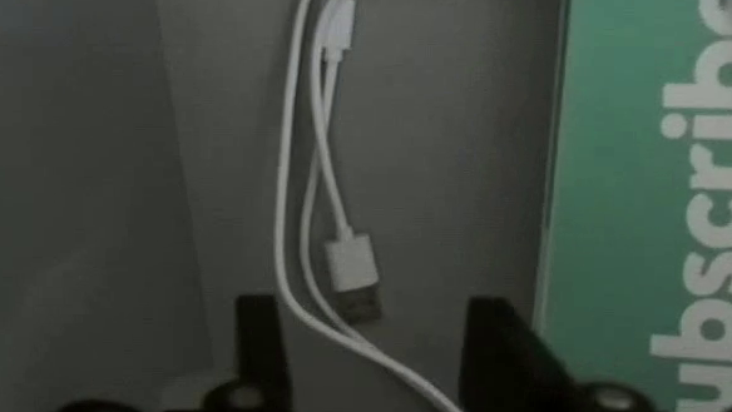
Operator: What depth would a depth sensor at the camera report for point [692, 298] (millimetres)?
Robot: 265 mm.
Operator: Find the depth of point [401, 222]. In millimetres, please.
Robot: 285 mm.
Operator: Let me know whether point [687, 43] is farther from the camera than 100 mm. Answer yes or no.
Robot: Yes.
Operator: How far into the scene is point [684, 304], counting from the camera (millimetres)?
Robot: 266 mm.
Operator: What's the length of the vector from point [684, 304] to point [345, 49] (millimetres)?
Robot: 117 mm.
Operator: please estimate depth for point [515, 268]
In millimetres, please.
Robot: 284 mm.
